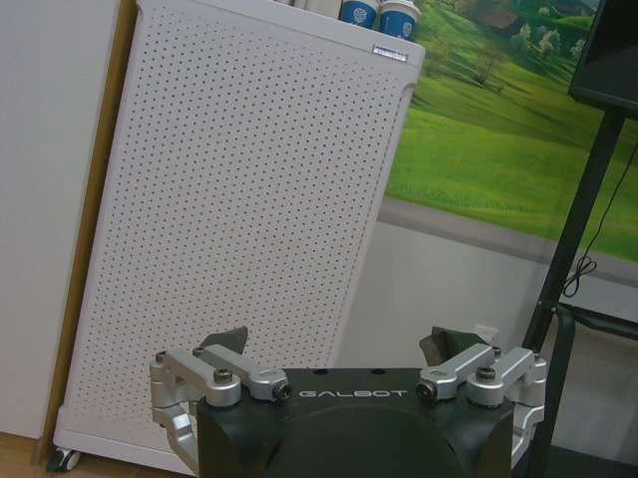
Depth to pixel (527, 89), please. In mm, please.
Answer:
1229 mm
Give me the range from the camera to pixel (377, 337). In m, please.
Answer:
1.343 m
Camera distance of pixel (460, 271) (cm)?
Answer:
131.2 cm
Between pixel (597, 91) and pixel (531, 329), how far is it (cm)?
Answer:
70.3 cm
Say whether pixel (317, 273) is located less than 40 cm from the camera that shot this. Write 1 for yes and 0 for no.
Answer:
0
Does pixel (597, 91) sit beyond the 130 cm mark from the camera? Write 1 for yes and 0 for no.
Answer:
0
